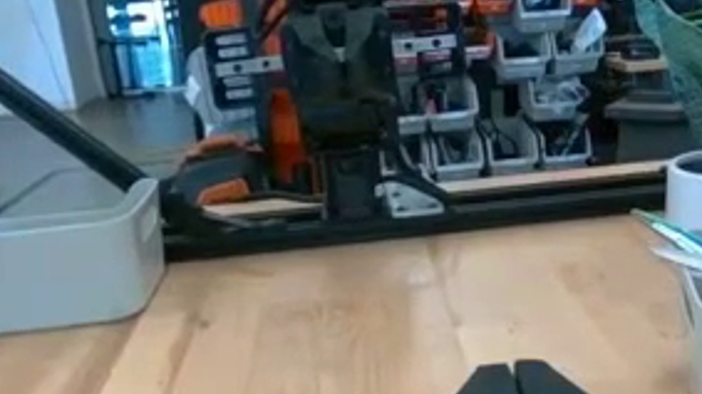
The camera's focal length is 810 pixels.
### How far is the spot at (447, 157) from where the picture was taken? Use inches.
91.6 inches

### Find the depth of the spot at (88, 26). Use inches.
197.6 inches

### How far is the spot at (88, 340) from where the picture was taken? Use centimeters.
60.3 centimeters

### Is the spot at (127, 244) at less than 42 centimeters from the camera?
no

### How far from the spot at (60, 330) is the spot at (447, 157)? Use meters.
1.783 meters

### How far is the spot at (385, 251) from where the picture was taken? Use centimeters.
71.9 centimeters

